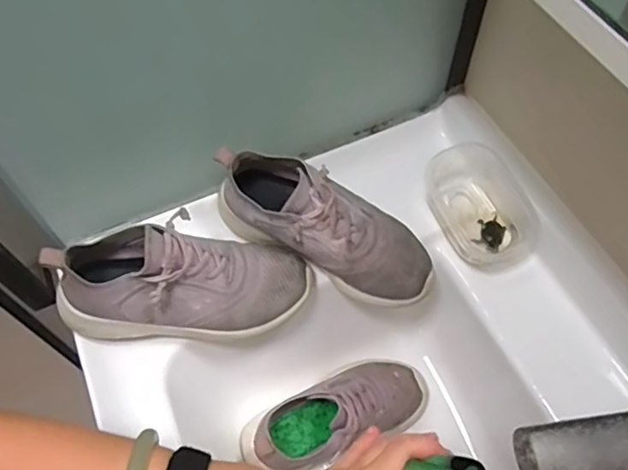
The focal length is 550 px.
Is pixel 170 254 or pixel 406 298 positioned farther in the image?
pixel 406 298

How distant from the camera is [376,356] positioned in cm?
63.6

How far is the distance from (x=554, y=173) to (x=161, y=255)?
0.39 metres

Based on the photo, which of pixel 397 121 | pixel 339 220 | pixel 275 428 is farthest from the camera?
pixel 397 121

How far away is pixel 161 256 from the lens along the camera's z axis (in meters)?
0.46

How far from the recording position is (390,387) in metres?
0.59

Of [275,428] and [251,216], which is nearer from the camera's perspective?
[251,216]

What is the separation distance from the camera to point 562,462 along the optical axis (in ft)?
1.02

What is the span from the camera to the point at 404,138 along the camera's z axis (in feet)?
2.12

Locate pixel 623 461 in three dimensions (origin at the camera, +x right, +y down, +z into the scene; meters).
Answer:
(0.177, 0.130, 0.313)

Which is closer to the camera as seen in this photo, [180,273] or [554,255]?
[180,273]

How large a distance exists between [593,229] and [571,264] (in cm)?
4.0

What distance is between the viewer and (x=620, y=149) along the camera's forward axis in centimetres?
51.6

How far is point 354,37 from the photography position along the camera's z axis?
542mm

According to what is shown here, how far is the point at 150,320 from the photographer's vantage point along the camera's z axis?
48.5 centimetres

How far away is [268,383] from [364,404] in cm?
11.0

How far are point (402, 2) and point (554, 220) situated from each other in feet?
0.86

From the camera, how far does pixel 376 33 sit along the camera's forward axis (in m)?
0.55

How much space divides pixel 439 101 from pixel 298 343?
12.79 inches

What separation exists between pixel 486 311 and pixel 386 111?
0.25m

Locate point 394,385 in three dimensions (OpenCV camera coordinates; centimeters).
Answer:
(8.8, 16.4, 59.7)

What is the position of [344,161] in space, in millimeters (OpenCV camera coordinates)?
(35, -84, 630)

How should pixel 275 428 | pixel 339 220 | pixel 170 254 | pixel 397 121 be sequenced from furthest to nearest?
pixel 397 121 > pixel 275 428 > pixel 339 220 > pixel 170 254
